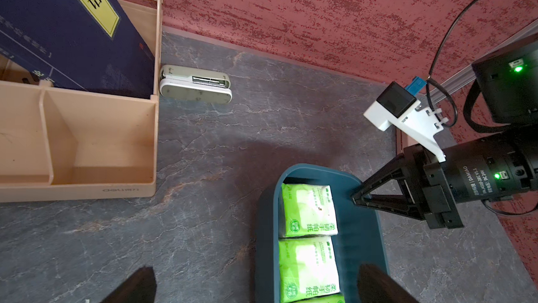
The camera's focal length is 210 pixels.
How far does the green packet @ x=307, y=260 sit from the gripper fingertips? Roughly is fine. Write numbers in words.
one hundred sixty-four millimetres

